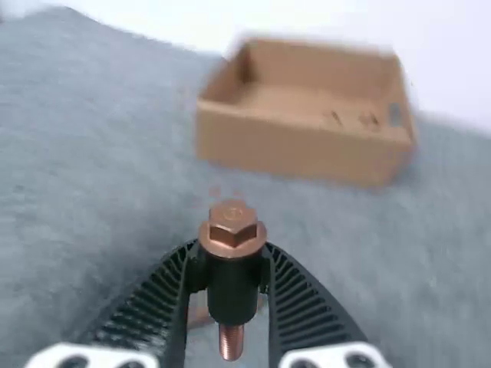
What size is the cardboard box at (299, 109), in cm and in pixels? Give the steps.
True span ≈ 19.7 cm
Endpoints: (199, 96), (412, 124)
Apparent span = √((412 − 199)² + (124 − 96)²) = 215 px
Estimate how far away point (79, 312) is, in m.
0.232
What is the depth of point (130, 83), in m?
0.449
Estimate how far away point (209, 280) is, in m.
0.119
